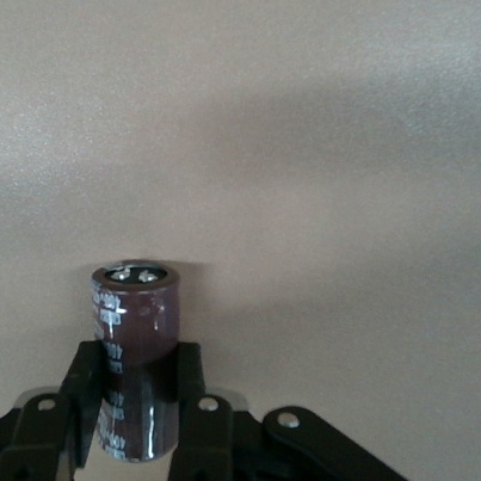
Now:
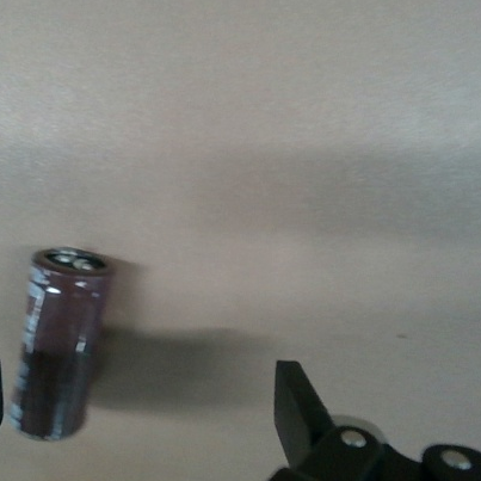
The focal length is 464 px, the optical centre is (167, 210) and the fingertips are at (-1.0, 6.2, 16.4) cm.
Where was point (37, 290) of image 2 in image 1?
[107, 315]
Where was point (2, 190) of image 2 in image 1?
[48, 213]
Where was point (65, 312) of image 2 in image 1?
[138, 331]
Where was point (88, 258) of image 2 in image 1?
[150, 268]
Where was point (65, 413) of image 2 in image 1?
[154, 431]
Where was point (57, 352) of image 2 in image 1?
[140, 372]
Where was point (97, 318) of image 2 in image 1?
[172, 330]
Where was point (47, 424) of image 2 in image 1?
[141, 445]
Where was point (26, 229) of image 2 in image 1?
[80, 248]
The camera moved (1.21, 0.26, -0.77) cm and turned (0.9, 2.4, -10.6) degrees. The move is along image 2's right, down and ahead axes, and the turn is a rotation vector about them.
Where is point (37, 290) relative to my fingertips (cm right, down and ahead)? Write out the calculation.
Match in image 1: (107, 315)
Lens distortion: small
Corrected for the turn = (107, 315) rotated by (-0.9, -2.4, 10.6) degrees = (68, 309)
Parallax in x = 68 - 37 = 31 px
Pixels from centre = 68 - 167 = -99 px
Depth = (focal length × move right - pixels from centre × move ahead) / parallax = (464 × 1.21 - (-99) × (-0.77)) / 31 = (561.44 - 76.23) / 31 = 485.21 / 31 = 15.7 cm
Right of the camera = (x - centre x) × depth / focal length = (37 - 167) × 15.7 / 464 = -4.4 cm
Down from the camera = (y - centre y) × depth / focal length = (290 - 210) × 15.7 / 464 = 2.7 cm
From the fingertips = (right, down, depth) - fingertips = (-4.4, 2.7, 15.7) - (-1.0, 6.2, 16.4) = (-3.4, -3.5, -0.7) cm
Would closing now pinch that exact spot? no
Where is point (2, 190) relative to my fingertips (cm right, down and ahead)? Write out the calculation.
Match in image 1: (48, 213)
Lens distortion: small
Corrected for the turn = (48, 213) rotated by (-0.9, -2.4, 10.6) degrees = (28, 196)
Parallax in x = 28 - 2 = 26 px
Pixels from centre = 28 - 167 = -139 px
Depth = (focal length × move right - pixels from centre × move ahead) / parallax = (464 × 1.21 - (-139) × (-0.77)) / 26 = (561.44 - 107.03) / 26 = 454.41 / 26 = 17.5 cm
Right of the camera = (x - centre x) × depth / focal length = (2 - 167) × 17.5 / 464 = -6.2 cm
Down from the camera = (y - centre y) × depth / focal length = (190 - 210) × 17.5 / 464 = -0.8 cm
From the fingertips = (right, down, depth) - fingertips = (-6.2, -0.8, 17.5) - (-1.0, 6.2, 16.4) = (-5.2, -7.0, 1.1) cm
Would closing now pinch that exact spot? no
